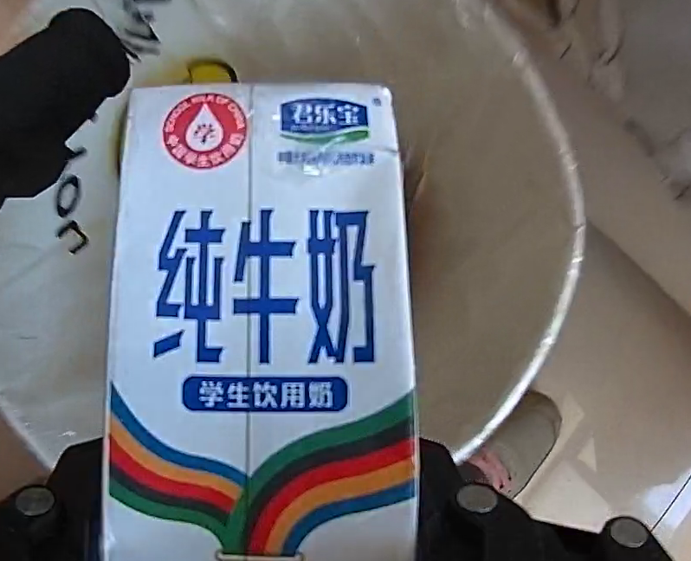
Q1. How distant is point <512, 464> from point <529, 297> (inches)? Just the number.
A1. 11

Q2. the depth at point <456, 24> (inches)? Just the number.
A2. 7

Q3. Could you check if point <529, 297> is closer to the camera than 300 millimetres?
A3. Yes

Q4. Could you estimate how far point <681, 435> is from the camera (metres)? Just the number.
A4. 0.46

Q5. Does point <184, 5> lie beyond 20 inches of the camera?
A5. No

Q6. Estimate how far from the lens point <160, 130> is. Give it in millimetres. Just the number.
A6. 84

